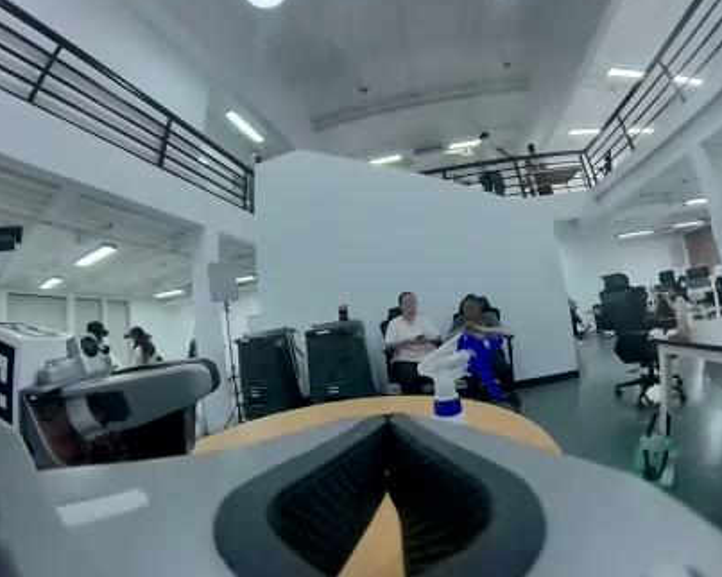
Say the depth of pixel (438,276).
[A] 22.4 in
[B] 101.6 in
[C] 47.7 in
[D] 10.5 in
B
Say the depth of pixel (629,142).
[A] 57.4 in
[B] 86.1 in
B
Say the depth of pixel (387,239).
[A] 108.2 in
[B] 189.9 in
A
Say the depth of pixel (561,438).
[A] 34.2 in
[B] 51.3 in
B
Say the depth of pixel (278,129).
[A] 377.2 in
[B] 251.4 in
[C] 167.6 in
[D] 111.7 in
C
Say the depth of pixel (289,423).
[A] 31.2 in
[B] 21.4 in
A
